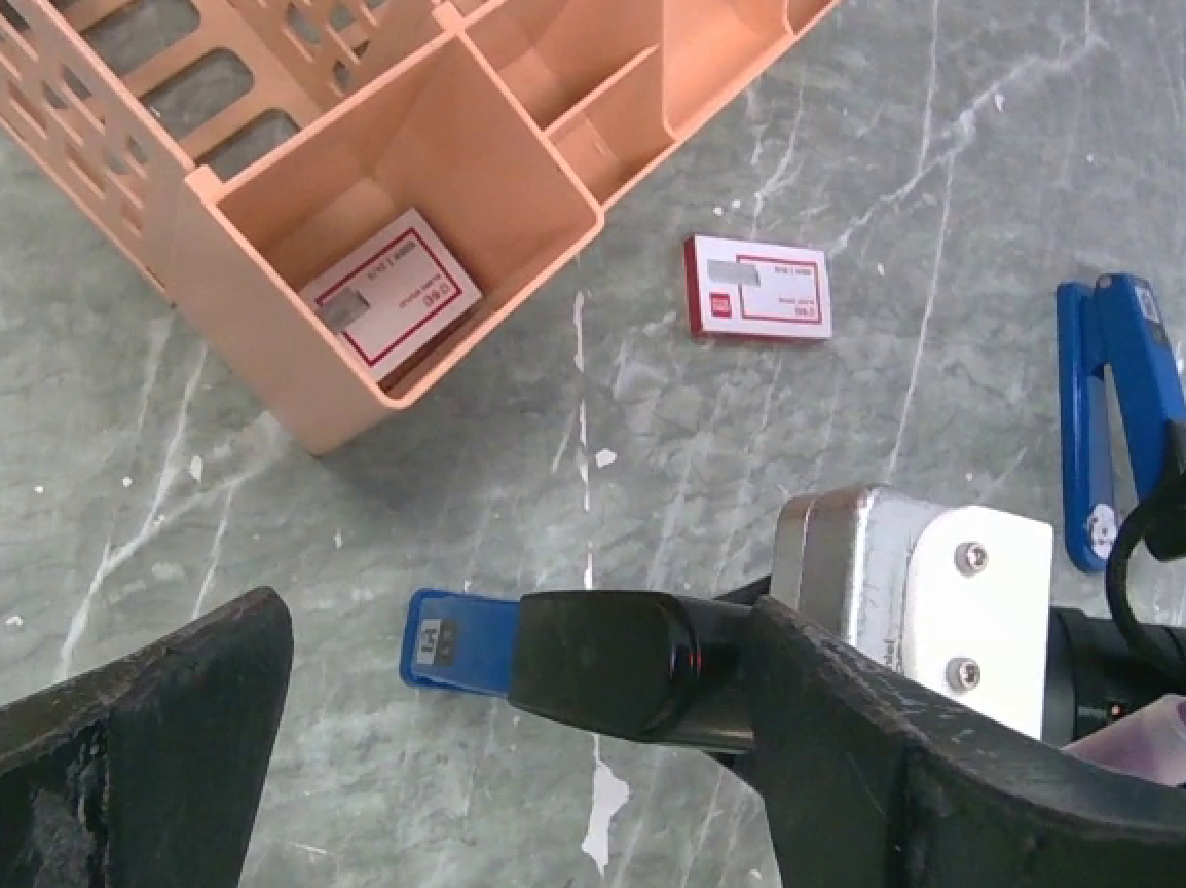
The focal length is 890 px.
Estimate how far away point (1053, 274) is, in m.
0.470
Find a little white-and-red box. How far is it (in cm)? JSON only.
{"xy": [755, 282], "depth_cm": 36.3}
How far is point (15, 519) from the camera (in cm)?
24.9
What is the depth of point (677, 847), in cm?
33.6
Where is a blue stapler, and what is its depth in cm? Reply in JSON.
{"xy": [1106, 313], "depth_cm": 44.9}
